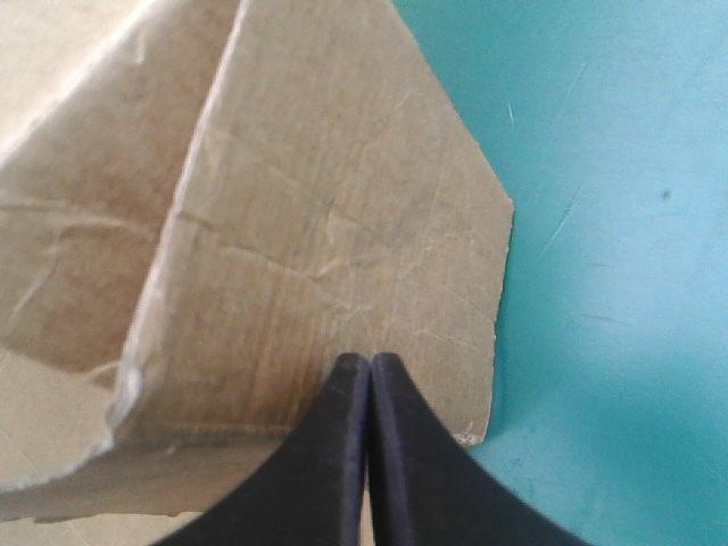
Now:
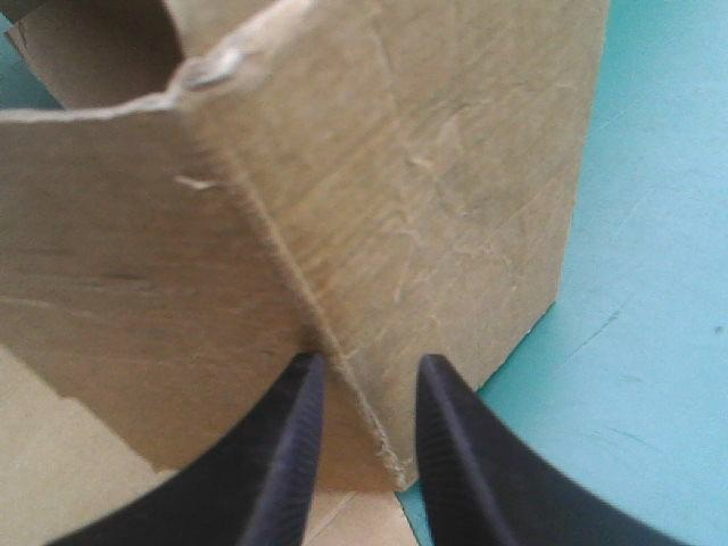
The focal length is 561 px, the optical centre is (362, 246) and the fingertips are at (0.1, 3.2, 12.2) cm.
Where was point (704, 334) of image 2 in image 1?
[654, 203]
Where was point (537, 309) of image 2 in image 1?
[503, 232]
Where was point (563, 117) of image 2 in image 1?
[420, 115]
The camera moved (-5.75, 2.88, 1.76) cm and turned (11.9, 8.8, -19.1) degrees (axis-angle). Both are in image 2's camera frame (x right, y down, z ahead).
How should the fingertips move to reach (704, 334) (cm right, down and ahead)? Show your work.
Same point in image 1: (654, 203)
Lens distortion: small
Corrected for the turn = (654, 203) rotated by (-11.9, -8.8, 19.1) degrees = (537, 398)
Parallax in x = 537 - 704 = -167 px
Pixels from centre = 537 - 362 = 175 px
Depth = (focal length * move right - pixels from centre * move ahead) / parallax = (561 * (-5.75) - 175 * 1.76) / (-167) = (-3225.75 - 308) / (-167) = -3533.75 / (-167) = 21.2 cm
Right of the camera = (x - centre x) * depth / focal length = (704 - 362) * 21.2 / 561 = 12.9 cm
Down from the camera = (y - centre y) * depth / focal length = (334 - 246) * 21.2 / 561 = 3.3 cm
From the fingertips = (right, down, depth) - fingertips = (12.9, 3.3, 21.2) - (0.1, 3.2, 12.2) = (12.8, 0.1, 9.0) cm
Would the fingertips close on that exact spot? no
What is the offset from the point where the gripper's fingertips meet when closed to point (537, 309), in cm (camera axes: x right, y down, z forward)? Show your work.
Same point in image 1: (503, 232)
Lens distortion: small
Corrected for the turn = (503, 232) rotated by (-11.9, -8.8, 19.1) degrees = (395, 380)
Parallax in x = 395 - 537 = -142 px
Pixels from centre = 395 - 362 = 33 px
Depth = (focal length * move right - pixels from centre * move ahead) / parallax = (561 * (-5.75) - 33 * 1.76) / (-142) = (-3225.75 - 58.08) / (-142) = -3283.83 / (-142) = 23.1 cm
Right of the camera = (x - centre x) * depth / focal length = (537 - 362) * 23.1 / 561 = 7.2 cm
Down from the camera = (y - centre y) * depth / focal length = (309 - 246) * 23.1 / 561 = 2.6 cm
From the fingertips = (right, down, depth) - fingertips = (7.2, 2.6, 23.1) - (0.1, 3.2, 12.2) = (7.1, -0.6, 10.9) cm
Would the fingertips close on that exact spot? no
